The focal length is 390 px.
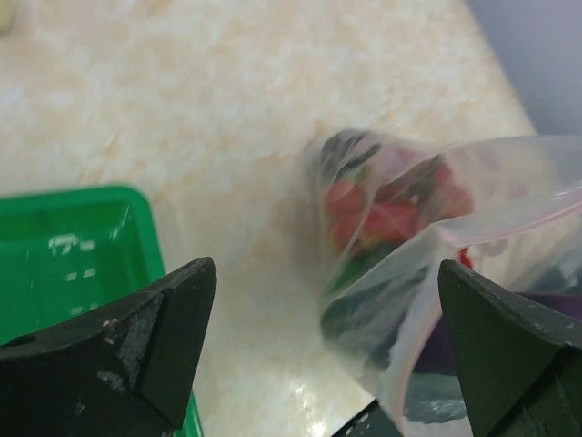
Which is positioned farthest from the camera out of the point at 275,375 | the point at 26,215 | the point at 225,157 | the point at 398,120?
the point at 398,120

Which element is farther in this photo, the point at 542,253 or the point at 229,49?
the point at 229,49

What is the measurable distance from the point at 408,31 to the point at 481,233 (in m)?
0.514

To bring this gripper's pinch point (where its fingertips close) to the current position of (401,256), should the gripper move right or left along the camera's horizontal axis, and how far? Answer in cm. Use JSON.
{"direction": "right", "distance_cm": 4.1}

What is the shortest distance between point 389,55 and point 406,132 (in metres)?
0.120

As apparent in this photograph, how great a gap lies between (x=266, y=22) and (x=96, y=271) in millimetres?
330

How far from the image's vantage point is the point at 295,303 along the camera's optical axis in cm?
36.8

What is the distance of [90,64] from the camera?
359 millimetres

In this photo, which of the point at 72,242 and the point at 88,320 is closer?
the point at 88,320

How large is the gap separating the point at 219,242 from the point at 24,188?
15.1cm

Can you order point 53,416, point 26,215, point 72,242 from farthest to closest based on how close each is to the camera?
point 72,242 > point 26,215 > point 53,416

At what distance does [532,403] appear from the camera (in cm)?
7.7

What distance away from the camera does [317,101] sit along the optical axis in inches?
17.88

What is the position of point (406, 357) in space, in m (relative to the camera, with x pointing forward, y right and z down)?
(0.168, 0.051, 0.061)

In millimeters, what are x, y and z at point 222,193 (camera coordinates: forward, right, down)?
(372, -63, -23)

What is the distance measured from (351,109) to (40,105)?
31.2cm

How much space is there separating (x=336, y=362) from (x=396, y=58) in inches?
16.24

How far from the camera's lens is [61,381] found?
0.222ft

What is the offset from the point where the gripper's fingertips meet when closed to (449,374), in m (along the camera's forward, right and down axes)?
(0.034, 0.064, 0.056)

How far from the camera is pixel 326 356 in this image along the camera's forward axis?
0.365m

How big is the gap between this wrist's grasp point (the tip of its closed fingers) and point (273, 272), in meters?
0.224

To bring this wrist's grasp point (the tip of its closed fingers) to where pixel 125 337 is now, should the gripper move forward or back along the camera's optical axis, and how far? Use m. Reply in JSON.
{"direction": "back", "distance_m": 0.061}

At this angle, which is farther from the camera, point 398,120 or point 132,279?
point 398,120

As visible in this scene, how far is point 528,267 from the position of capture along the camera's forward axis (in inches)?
7.25

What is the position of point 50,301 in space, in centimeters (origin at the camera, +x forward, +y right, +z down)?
(29.1, -17.0, 5.9)

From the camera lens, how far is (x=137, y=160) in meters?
0.350

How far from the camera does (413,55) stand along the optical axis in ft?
1.828
